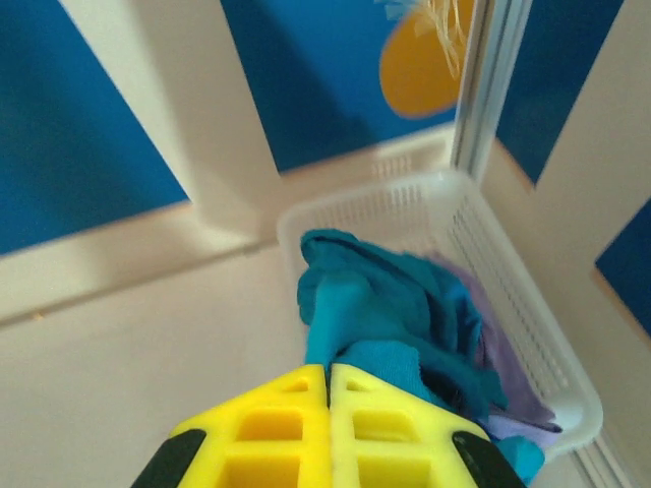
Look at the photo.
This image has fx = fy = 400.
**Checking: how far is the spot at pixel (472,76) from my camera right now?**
The z-distance from the camera to the spot at pixel (472,76) is 48.2cm.

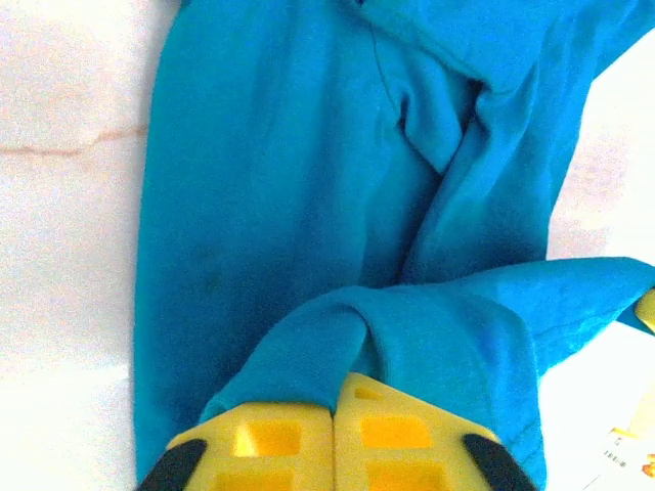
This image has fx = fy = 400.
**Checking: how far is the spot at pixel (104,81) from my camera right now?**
The z-distance from the camera to the spot at pixel (104,81) is 10.3cm.

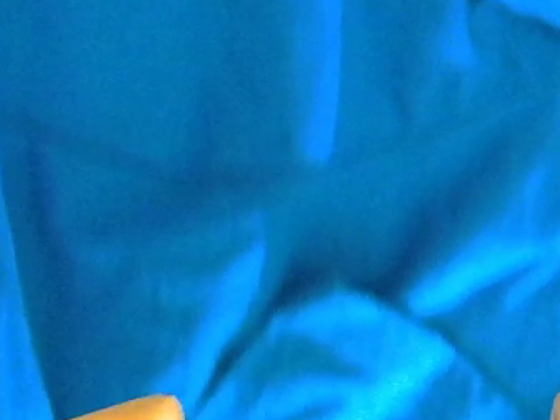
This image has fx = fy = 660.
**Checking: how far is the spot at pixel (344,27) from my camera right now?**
The z-distance from the camera to the spot at pixel (344,27) is 17.0cm.

